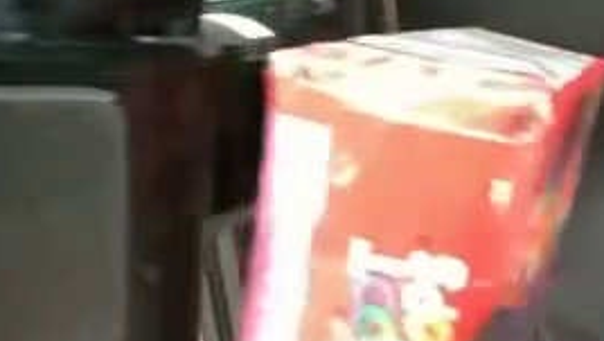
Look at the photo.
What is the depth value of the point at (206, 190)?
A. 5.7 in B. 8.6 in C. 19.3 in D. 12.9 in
A
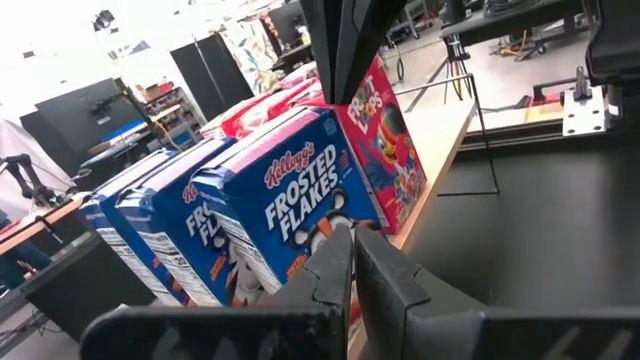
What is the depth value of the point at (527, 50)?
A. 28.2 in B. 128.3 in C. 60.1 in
B
